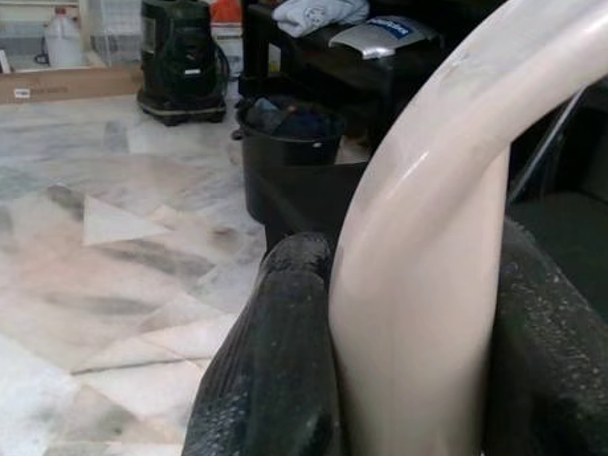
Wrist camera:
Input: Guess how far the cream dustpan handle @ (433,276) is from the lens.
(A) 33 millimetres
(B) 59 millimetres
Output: B
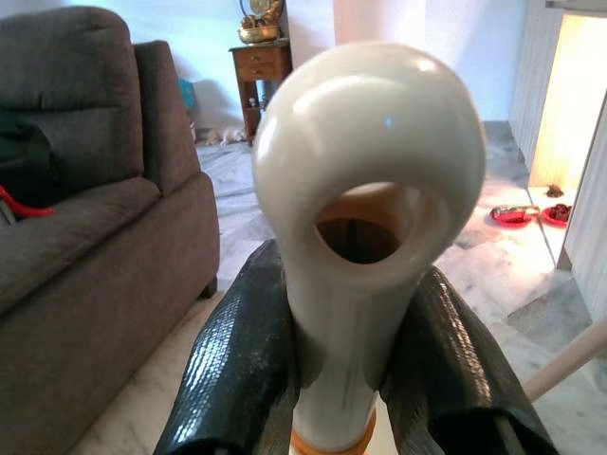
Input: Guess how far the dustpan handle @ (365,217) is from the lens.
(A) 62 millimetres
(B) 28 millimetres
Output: A
